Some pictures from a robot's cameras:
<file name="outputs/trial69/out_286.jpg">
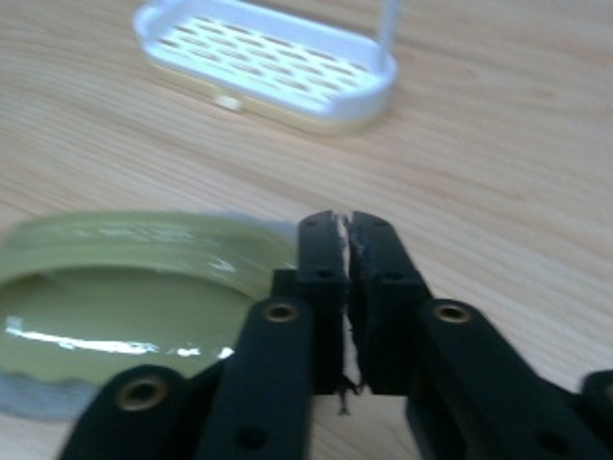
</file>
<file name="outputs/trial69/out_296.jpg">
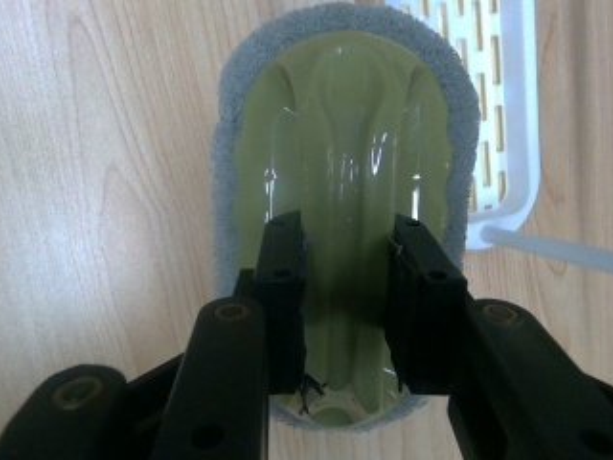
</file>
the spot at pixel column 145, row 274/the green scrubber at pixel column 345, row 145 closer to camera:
The green scrubber at pixel column 345, row 145
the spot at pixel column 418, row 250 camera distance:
85mm
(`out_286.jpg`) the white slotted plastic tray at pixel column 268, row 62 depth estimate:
254mm
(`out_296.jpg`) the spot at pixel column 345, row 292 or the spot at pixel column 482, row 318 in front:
The spot at pixel column 482, row 318
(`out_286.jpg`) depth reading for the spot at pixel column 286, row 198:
207mm
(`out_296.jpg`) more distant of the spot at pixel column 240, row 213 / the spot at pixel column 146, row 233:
The spot at pixel column 146, row 233
